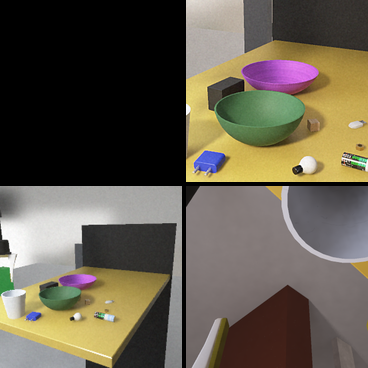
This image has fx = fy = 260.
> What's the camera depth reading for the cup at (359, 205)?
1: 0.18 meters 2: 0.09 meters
1
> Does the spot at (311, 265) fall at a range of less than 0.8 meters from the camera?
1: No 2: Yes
1
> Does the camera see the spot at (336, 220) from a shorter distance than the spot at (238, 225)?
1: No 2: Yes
2
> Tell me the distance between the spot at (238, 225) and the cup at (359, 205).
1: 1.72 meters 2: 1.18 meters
2
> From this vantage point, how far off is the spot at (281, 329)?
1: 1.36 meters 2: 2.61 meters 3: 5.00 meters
1
